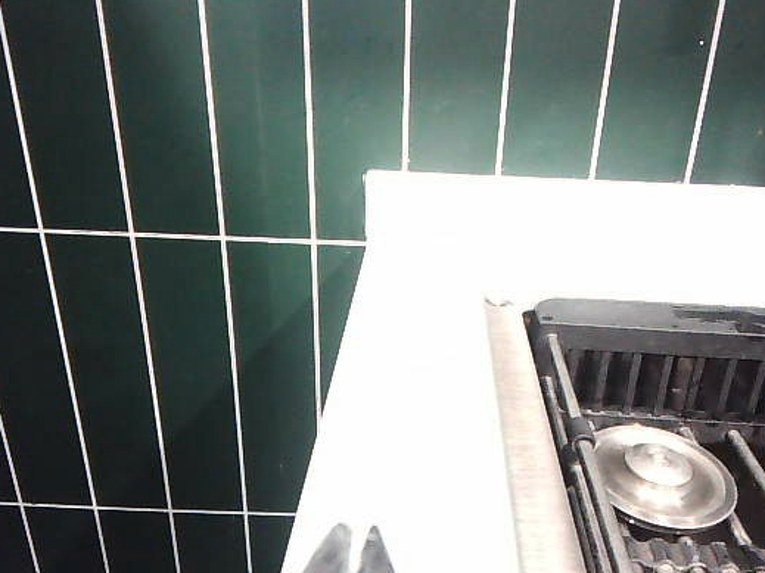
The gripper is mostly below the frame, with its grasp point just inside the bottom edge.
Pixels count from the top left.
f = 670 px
Measured only along the gripper's pointing direction, how far away from the fingertips is the round steel drain cover at (664, 476)? Tell me briefly. The round steel drain cover at (664, 476): 21.2 centimetres.
hmm, the round steel drain cover at (664, 476)... left of my hand or right? Tell me briefly. Right, no doubt.
